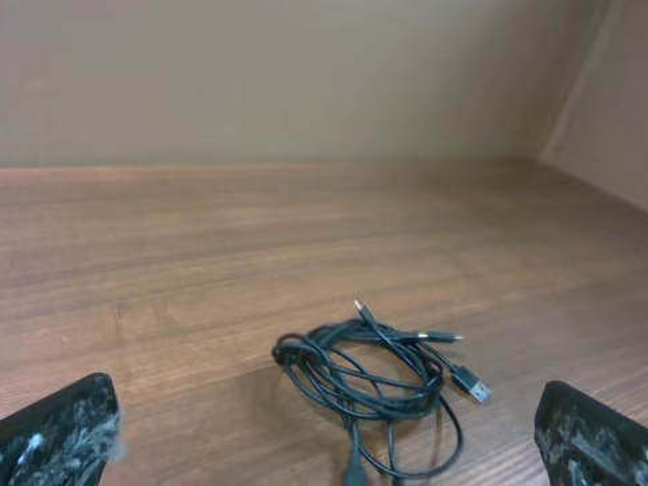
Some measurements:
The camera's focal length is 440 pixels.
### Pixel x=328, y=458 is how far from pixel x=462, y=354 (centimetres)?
16.6

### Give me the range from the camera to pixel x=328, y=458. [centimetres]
27.7

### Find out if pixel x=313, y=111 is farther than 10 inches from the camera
Yes

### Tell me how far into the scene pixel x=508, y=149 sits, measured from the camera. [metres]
0.947

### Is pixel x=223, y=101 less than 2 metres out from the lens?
Yes

